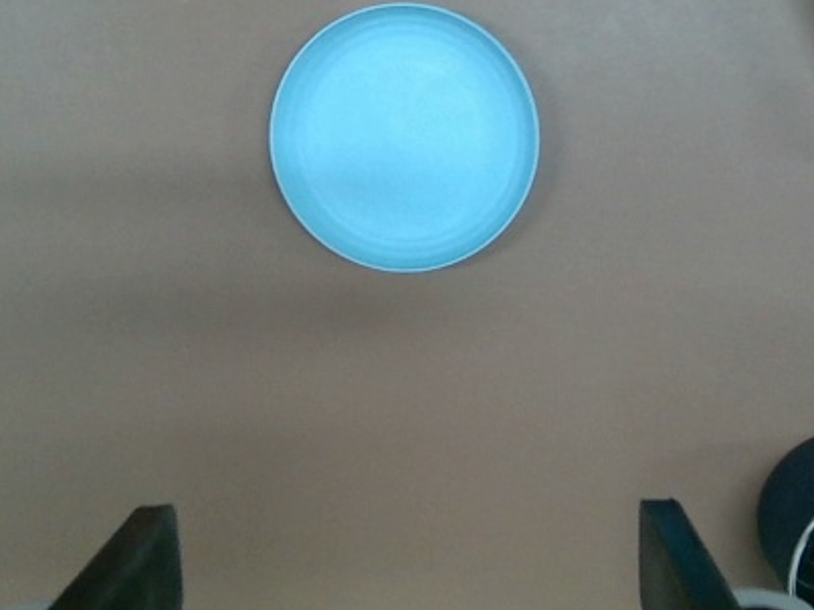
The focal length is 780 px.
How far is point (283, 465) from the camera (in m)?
0.654
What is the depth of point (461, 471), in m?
0.651
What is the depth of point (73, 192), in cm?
61.6
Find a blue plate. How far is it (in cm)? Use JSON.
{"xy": [407, 134], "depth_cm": 59.9}
